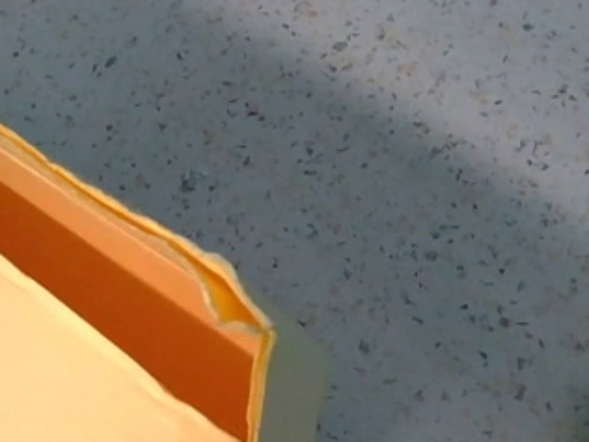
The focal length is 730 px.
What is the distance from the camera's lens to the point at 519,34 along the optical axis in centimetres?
25.7

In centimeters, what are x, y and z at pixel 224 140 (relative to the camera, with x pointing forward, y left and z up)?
(25.4, 2.4, 2.7)

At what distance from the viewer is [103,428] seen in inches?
4.36

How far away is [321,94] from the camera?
0.257m

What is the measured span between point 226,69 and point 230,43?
0.011 meters

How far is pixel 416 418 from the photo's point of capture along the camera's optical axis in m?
0.204

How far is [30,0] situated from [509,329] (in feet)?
0.733

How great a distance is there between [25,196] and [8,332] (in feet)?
0.099

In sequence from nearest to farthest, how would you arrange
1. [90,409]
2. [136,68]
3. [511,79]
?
[90,409], [511,79], [136,68]

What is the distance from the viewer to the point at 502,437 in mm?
200

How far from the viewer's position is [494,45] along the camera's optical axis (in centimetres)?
25.7

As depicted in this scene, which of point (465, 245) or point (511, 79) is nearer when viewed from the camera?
point (465, 245)

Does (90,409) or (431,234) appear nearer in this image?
(90,409)

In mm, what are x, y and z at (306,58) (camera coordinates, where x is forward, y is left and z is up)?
(265, -4, 57)

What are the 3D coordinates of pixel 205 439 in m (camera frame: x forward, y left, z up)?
(0.107, 0.013, -0.033)

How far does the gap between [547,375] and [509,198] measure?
56mm

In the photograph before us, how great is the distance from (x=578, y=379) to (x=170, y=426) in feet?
0.448

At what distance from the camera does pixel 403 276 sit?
224 millimetres

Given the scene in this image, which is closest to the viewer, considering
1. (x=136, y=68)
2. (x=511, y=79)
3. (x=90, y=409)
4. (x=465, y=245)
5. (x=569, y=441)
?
(x=90, y=409)

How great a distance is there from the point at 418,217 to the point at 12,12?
185 millimetres

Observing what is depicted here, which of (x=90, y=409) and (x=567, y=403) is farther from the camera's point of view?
(x=567, y=403)

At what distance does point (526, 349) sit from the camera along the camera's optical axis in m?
0.210

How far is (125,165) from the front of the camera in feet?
0.836
